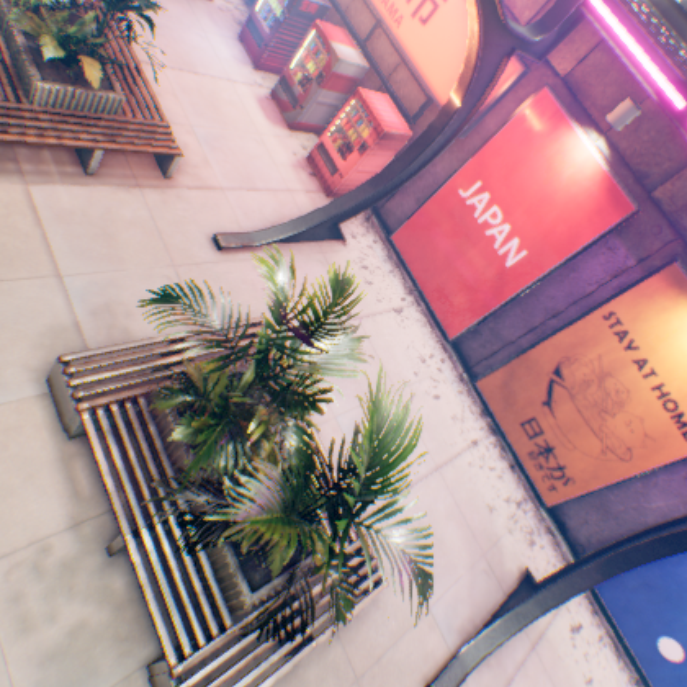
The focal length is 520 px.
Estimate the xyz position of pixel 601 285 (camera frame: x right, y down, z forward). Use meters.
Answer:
(4.35, -1.00, 8.38)

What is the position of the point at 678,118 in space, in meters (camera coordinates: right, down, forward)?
(4.42, -2.97, 6.27)

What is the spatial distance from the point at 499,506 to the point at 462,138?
6813 mm

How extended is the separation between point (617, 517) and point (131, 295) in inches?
341

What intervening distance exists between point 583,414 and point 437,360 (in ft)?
9.52

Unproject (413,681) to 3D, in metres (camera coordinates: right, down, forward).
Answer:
(0.94, 4.28, 7.12)

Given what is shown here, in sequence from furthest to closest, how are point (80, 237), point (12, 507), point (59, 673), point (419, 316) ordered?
1. point (419, 316)
2. point (80, 237)
3. point (12, 507)
4. point (59, 673)

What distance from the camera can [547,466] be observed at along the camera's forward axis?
9.65 metres

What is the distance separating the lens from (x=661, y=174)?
7322mm

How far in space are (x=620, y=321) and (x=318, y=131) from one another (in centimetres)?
781

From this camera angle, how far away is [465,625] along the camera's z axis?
7.95 metres

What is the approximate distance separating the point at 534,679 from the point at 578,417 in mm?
4015

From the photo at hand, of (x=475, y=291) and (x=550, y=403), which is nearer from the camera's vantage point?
(x=550, y=403)

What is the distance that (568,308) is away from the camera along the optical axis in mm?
8842

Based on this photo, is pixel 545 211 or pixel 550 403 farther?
pixel 550 403

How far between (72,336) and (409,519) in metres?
4.63

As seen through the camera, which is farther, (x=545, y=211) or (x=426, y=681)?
(x=545, y=211)

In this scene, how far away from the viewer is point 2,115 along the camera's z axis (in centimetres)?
692

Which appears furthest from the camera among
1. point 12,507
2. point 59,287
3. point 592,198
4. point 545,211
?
point 545,211

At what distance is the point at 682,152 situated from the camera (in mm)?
7064

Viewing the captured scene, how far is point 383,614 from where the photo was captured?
7.32 m

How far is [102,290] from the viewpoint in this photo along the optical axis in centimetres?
724

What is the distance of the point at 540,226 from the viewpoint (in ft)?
28.7
